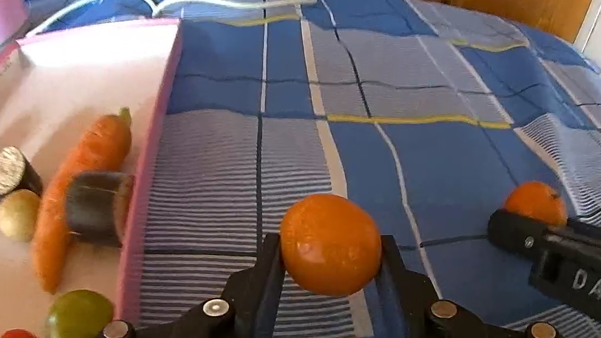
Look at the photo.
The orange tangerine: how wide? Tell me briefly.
Maybe 3.4 cm.

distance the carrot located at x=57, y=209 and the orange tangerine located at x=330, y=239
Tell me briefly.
Just about 12.8 cm.

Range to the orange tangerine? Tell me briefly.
10.2 cm or so.

